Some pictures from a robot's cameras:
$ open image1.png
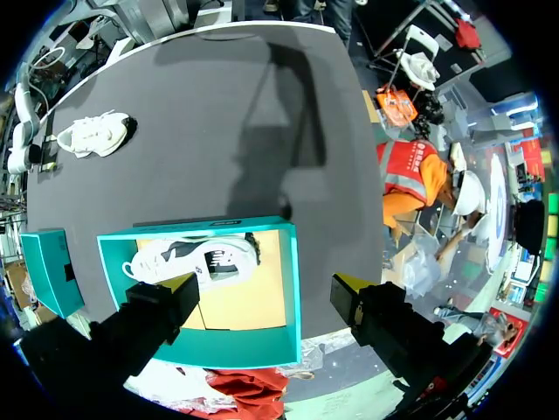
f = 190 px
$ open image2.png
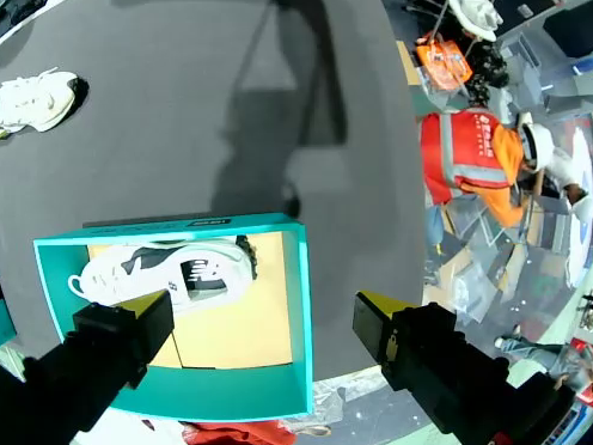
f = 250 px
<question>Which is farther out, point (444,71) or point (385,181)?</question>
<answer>The farther one is point (444,71).</answer>
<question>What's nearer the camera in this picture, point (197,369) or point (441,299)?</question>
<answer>Looks like point (197,369).</answer>
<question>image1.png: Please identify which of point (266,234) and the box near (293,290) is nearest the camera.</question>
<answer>Closer: the box near (293,290)</answer>
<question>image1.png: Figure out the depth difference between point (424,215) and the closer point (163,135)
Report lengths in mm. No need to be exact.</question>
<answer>Close to 616 millimeters.</answer>
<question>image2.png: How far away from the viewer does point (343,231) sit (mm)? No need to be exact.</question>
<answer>The depth is 428 millimeters.</answer>
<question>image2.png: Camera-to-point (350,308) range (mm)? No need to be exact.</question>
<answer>It's roughly 450 millimeters from the lens.</answer>
